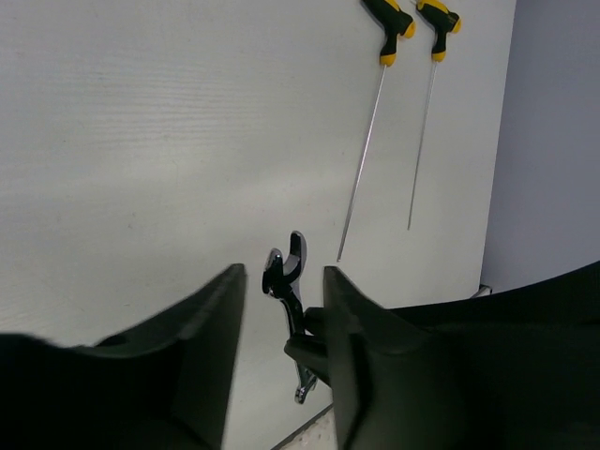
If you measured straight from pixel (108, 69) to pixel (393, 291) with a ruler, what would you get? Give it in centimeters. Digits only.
38.5

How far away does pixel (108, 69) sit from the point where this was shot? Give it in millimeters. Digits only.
203

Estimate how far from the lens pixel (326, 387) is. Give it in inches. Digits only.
16.3

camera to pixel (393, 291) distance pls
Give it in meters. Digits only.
0.465

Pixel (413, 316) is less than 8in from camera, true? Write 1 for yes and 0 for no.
1

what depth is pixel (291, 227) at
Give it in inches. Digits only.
12.7

